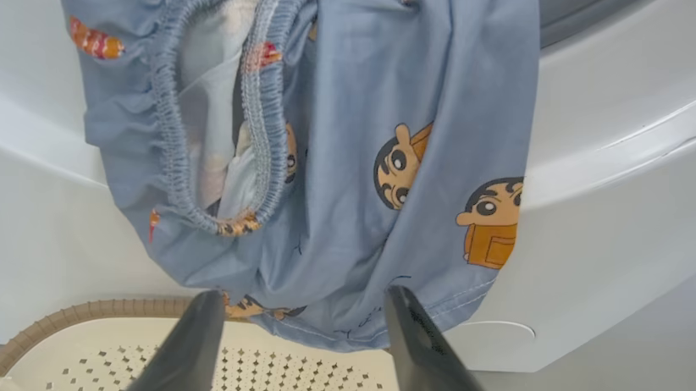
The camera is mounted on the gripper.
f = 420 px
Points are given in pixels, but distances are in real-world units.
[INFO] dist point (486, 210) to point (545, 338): 255 millimetres.
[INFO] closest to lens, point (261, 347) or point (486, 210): Point (486, 210).
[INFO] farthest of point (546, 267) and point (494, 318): Point (494, 318).
